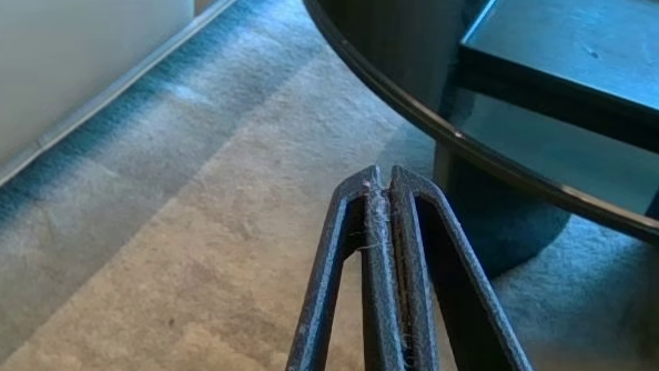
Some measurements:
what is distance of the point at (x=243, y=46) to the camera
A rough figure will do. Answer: 143 cm
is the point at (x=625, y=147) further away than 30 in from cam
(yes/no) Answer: no
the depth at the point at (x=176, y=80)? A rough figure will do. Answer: 135 cm
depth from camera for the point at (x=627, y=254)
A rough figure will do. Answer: 109 cm
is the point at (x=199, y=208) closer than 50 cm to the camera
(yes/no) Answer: no
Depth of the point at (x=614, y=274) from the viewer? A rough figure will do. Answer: 106 cm
